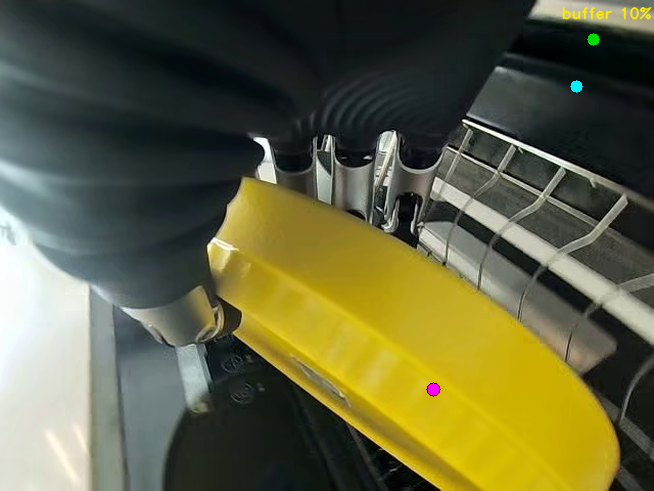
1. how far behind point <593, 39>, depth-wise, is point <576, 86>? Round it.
0.03 metres
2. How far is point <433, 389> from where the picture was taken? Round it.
0.08 metres
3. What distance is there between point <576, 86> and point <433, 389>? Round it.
0.17 metres
